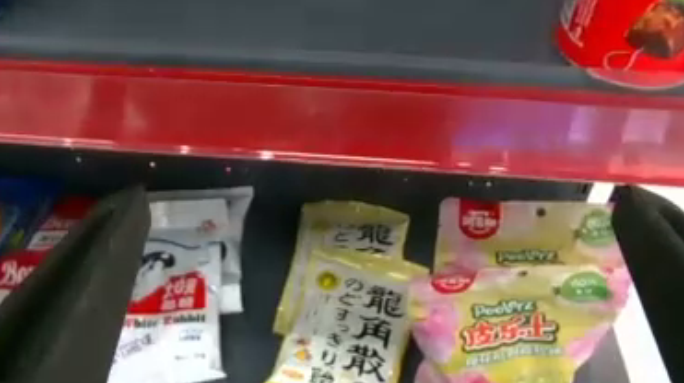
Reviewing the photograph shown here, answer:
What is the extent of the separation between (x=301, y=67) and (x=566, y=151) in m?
0.124

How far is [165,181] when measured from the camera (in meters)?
0.791

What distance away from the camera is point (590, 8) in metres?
0.253

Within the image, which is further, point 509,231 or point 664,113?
point 509,231

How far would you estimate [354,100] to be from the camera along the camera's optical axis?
27.1 centimetres

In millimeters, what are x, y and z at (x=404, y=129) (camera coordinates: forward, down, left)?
(273, -27, -29)

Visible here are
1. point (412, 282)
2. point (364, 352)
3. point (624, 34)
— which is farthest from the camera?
point (364, 352)

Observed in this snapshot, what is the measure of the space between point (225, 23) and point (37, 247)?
21.37 inches

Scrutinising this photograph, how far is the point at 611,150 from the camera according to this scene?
270 millimetres

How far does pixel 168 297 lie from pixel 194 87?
0.420 metres

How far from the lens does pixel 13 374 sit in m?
0.079

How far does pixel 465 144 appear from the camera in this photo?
0.273 m

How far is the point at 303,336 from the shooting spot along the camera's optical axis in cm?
63.1

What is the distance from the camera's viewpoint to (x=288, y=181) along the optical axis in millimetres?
772

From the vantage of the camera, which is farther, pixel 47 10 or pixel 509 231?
pixel 509 231

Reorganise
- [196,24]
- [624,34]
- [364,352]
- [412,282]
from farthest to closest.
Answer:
[364,352] > [412,282] > [196,24] > [624,34]

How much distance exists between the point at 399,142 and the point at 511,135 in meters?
0.049

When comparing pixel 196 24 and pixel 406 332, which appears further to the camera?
pixel 406 332

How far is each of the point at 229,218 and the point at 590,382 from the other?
43.5 centimetres

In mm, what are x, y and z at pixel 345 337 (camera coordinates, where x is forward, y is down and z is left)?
(632, 155, -6)

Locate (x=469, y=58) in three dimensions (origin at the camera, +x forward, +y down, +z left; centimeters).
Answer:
(27.5, -5.9, -5.7)

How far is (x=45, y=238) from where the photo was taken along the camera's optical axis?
73.5cm

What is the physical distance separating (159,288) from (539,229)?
15.52 inches
